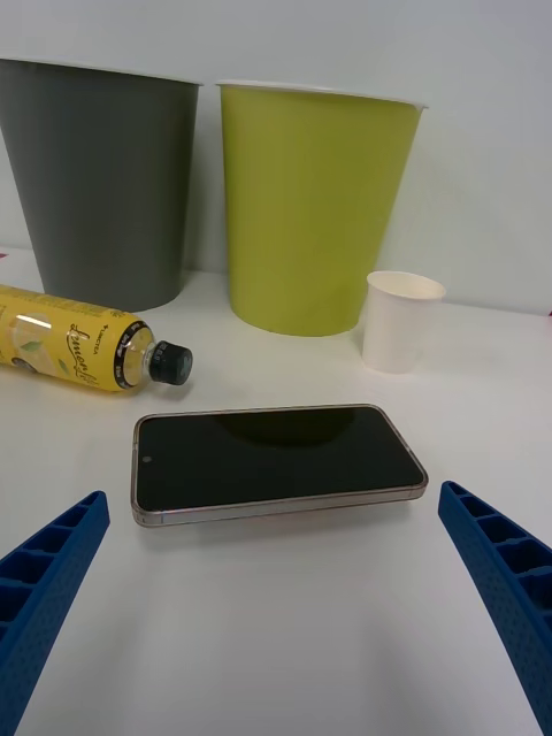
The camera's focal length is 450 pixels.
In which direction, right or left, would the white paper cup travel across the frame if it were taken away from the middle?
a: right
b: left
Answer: a
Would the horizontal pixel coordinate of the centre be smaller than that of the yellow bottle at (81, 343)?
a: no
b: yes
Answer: a
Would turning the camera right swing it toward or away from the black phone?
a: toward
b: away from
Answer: b
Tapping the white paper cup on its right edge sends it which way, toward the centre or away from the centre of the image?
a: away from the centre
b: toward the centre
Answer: b
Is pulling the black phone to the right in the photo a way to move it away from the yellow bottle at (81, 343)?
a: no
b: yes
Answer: b
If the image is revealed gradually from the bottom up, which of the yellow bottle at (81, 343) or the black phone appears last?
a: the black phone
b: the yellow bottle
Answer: b
